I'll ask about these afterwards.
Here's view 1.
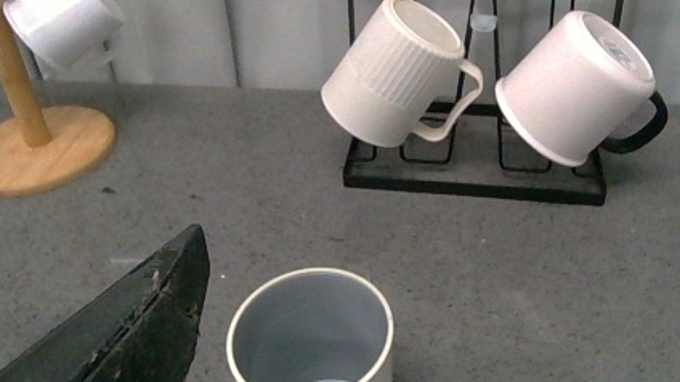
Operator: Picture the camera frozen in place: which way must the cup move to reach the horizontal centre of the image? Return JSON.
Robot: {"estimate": "left"}
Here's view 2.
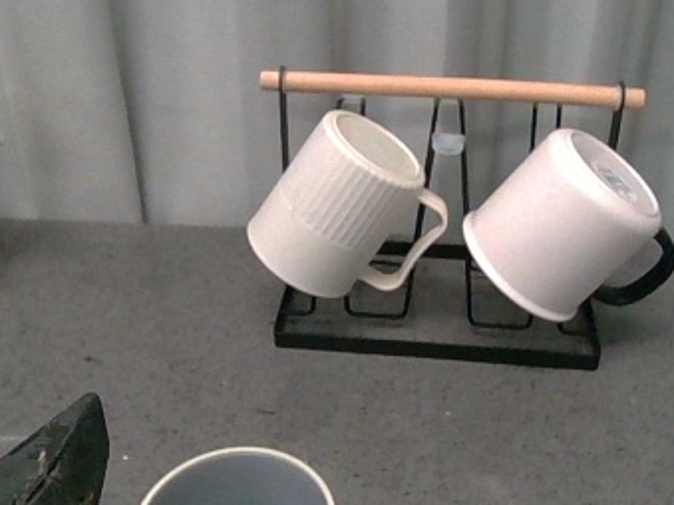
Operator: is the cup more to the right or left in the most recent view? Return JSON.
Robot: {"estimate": "right"}
